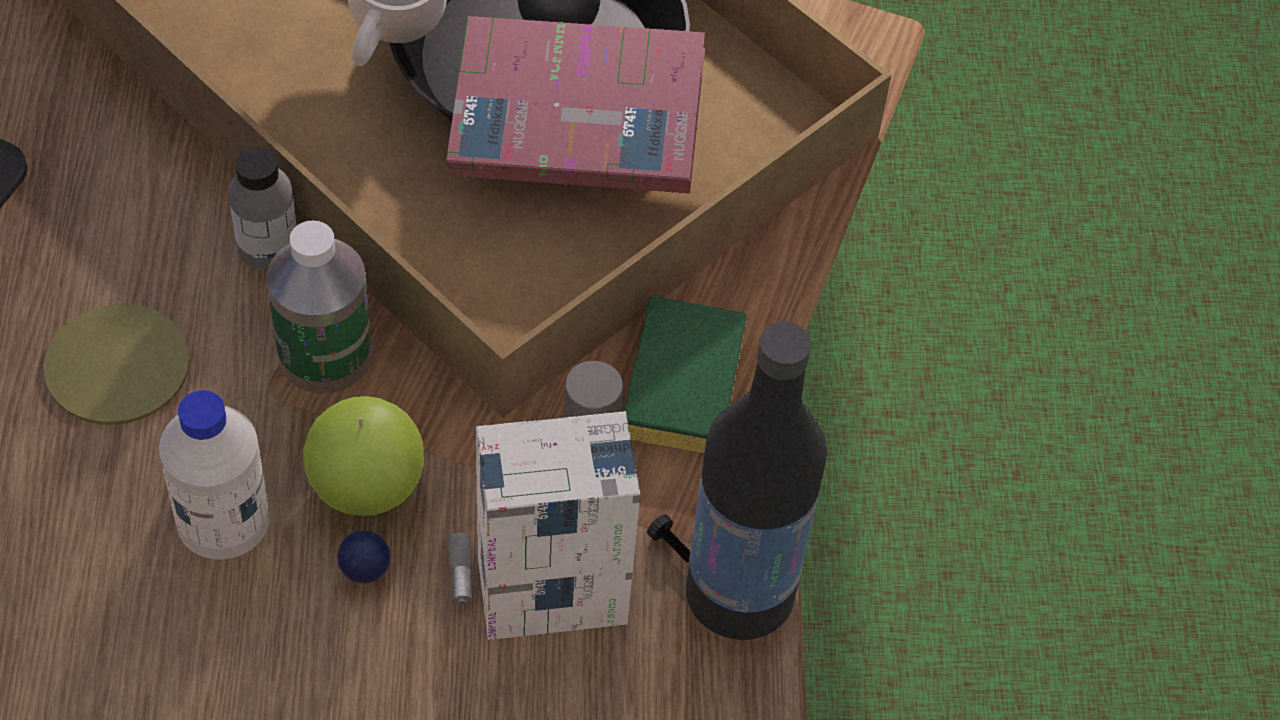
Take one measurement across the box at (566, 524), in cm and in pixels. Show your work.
Actual size ≈ 10.1 cm
Edges: (478, 533), (637, 517)
Size in the image = √((637 - 478)² + (533 - 517)²) = 160 px
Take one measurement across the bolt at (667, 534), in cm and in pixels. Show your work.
Actual size ≈ 3.5 cm
Edges: (654, 521), (689, 556)
Size in the image = √((689 - 654)² + (556 - 521)²) = 49 px
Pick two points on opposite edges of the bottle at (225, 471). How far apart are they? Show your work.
Actual size ≈ 6.2 cm
Edges: (167, 484), (261, 464)
Size in the image = √((261 - 167)² + (484 - 464)²) = 96 px
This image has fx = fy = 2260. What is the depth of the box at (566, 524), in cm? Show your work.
Depth = focal length · actual size / size in the image = 2260 · 10.1 / 160 = 142.7 cm
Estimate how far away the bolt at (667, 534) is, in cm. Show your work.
Depth = focal length · actual size / size in the image = 2260 · 3.5 / 49 = 161.4 cm
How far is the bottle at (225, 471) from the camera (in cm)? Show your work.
Depth = focal length · actual size / size in the image = 2260 · 6.2 / 96 = 146.0 cm
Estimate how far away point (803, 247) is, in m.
1.74
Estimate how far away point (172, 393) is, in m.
1.63
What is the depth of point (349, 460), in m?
1.52
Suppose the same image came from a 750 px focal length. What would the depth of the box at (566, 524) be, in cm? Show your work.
Depth = focal length · actual size / size in the image = 750 · 10.1 / 160 = 47.3 cm
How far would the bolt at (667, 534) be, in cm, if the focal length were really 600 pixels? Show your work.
Depth = focal length · actual size / size in the image = 600 · 3.5 / 49 = 42.9 cm
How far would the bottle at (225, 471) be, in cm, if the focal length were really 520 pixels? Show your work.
Depth = focal length · actual size / size in the image = 520 · 6.2 / 96 = 33.6 cm
